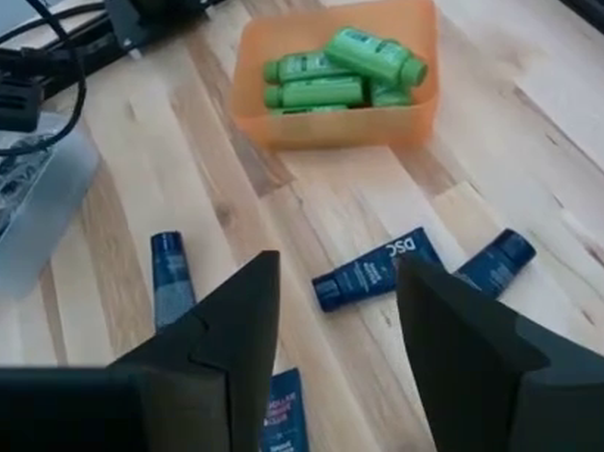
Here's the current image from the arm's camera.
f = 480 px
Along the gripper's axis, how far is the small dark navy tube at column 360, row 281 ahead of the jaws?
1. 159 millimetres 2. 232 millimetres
2. 232 millimetres
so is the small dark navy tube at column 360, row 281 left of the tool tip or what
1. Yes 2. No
2. No
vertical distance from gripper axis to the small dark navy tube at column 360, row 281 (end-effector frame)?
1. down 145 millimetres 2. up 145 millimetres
1. down 145 millimetres
